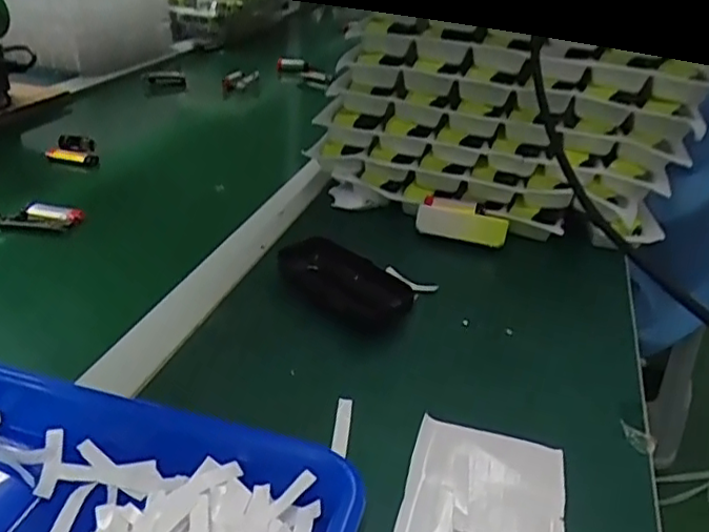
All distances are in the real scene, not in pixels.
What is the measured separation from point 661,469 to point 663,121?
43.32 inches

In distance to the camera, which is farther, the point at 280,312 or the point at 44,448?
the point at 280,312

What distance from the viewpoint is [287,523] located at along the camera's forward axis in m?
0.30

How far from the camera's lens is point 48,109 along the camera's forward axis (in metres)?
0.91

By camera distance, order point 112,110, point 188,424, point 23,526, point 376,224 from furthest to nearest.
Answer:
point 112,110, point 376,224, point 188,424, point 23,526

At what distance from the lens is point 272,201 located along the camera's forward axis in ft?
2.06

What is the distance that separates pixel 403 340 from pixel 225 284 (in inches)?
7.13

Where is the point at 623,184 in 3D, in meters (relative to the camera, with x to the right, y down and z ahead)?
(0.233, -0.071, 0.566)

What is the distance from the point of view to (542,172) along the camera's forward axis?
569 mm

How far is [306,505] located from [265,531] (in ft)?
0.08

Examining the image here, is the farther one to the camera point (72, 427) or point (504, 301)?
point (504, 301)

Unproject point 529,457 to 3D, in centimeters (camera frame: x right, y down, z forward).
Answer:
(9.8, 10.8, 36.6)

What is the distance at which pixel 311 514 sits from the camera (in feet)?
0.99

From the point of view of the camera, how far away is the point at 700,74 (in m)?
0.51

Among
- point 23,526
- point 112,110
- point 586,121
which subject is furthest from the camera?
point 112,110

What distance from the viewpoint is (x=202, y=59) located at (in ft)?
4.18

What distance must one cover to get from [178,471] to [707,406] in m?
1.40

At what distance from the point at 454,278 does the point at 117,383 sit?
1.043 feet

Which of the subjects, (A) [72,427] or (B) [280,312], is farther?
(B) [280,312]

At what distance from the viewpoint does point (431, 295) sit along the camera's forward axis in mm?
512

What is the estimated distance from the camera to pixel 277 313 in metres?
0.47

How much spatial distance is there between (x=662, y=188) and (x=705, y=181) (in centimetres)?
50.0

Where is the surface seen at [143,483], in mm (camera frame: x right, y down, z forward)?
(-105, 108, 325)
